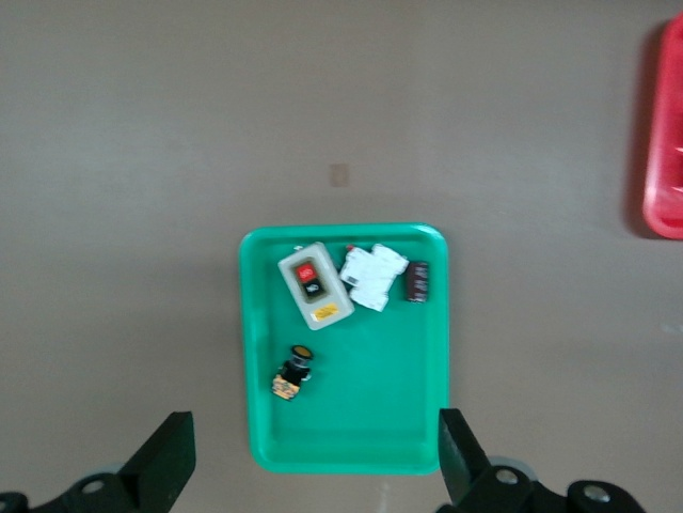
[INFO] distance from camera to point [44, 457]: 61.4 centimeters
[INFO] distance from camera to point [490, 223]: 53.3 centimeters
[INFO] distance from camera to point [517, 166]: 52.4 centimeters
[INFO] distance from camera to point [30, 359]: 60.0 centimeters
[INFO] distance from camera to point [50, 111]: 56.0 centimeters
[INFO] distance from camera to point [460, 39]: 51.3 centimeters
